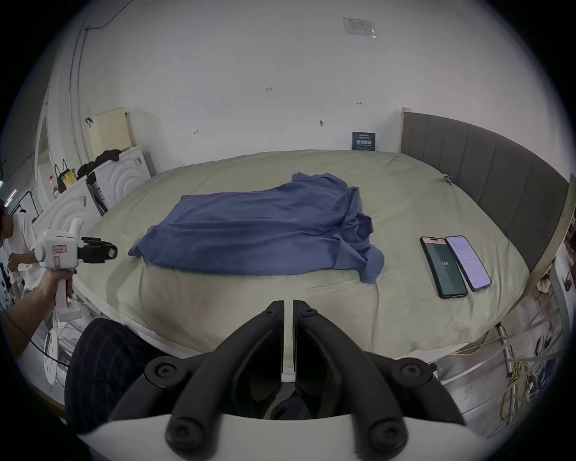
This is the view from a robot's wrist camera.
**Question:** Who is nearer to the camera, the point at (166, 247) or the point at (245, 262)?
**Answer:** The point at (245, 262).

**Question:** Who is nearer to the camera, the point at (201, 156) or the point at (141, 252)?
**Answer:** The point at (141, 252).

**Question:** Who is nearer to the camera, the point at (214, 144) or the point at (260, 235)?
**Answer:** The point at (260, 235).

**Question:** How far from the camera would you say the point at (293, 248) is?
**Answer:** Approx. 324 mm.

